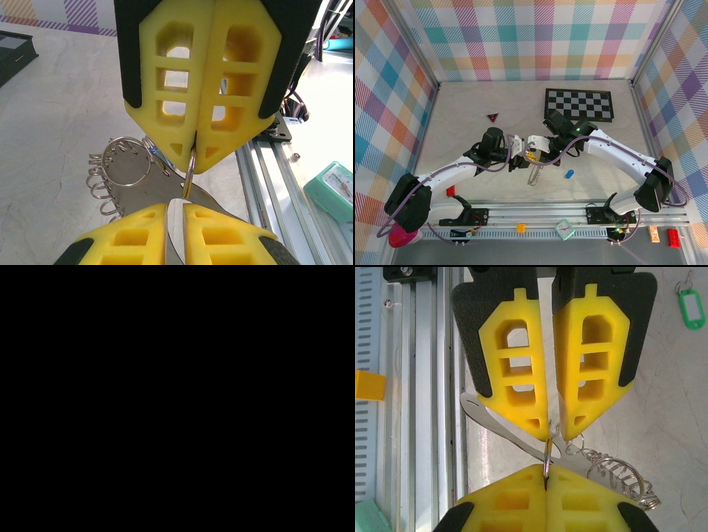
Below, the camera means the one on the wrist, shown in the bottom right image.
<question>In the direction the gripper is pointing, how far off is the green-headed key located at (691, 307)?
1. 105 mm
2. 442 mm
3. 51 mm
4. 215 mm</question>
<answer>4</answer>
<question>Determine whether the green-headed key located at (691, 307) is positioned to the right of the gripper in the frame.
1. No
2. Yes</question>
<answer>2</answer>
